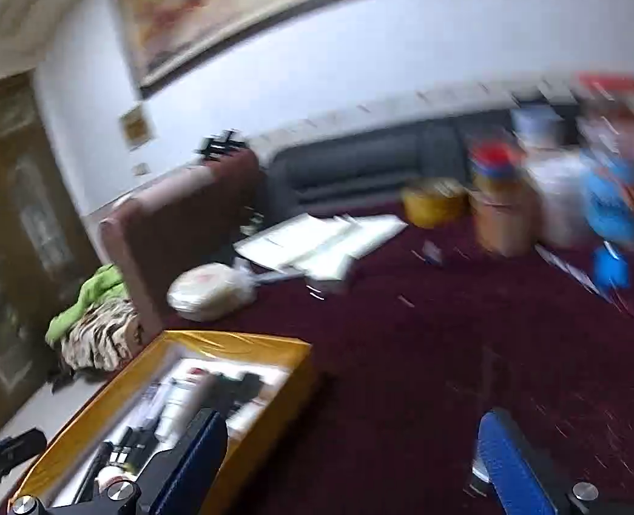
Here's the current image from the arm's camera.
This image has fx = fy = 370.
| point [283, 356] distance to camera | 346mm. |
| point [298, 34] distance to camera | 1669mm. |
| point [613, 181] distance to camera | 333mm. |
| point [266, 110] distance to camera | 1946mm. |
| the tray at pixel [238, 339] distance to camera | 375mm. |
| point [551, 188] distance to camera | 403mm. |
